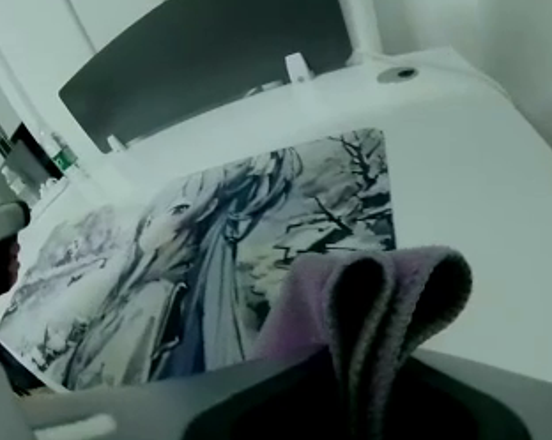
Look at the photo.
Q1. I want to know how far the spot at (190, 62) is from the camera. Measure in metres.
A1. 0.543

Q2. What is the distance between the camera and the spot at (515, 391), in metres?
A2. 0.042

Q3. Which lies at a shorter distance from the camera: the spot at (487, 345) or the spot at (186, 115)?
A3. spot at (487, 345)

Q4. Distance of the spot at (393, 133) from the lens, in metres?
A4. 0.255

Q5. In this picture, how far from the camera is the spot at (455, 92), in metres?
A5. 0.259

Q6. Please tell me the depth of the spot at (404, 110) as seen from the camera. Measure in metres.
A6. 0.278

